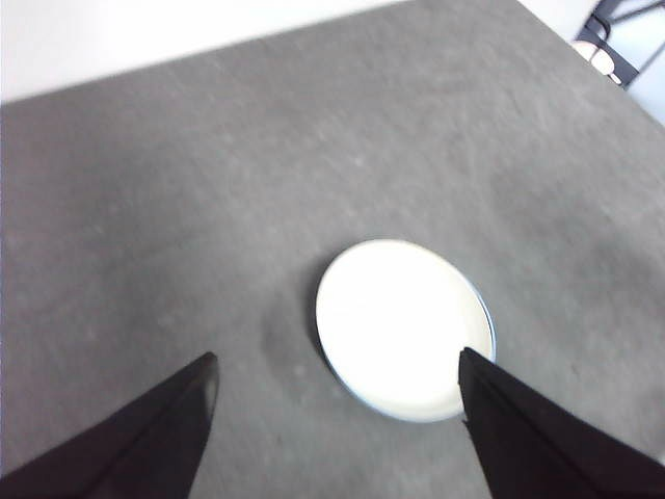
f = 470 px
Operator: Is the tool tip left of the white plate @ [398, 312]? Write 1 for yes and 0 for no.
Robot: 1
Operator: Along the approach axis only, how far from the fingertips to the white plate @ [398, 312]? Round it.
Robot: 38 cm.
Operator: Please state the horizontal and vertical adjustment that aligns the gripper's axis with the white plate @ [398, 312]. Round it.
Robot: Right 7 cm; down 19 cm.
